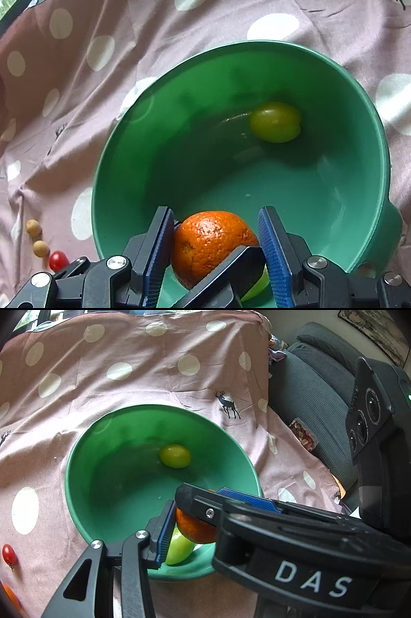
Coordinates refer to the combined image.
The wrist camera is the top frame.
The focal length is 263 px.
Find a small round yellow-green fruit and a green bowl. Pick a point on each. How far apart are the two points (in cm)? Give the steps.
Small round yellow-green fruit: at (275, 122), depth ≈ 20.5 cm
Green bowl: at (239, 49), depth ≈ 19.7 cm
Gap in the image plane ≈ 6.4 cm
Depth gap = 20.5 - 19.7 = 0.8 cm
Total distance = sqrt(gap in the image plane^2 + depth gap^2) = sqrt(6.4^2 + 0.8^2) = 6.4 cm
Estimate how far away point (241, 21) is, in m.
0.33
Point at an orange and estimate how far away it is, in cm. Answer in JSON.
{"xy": [213, 246], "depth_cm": 9.8}
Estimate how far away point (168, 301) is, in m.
0.15
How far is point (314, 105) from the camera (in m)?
0.19
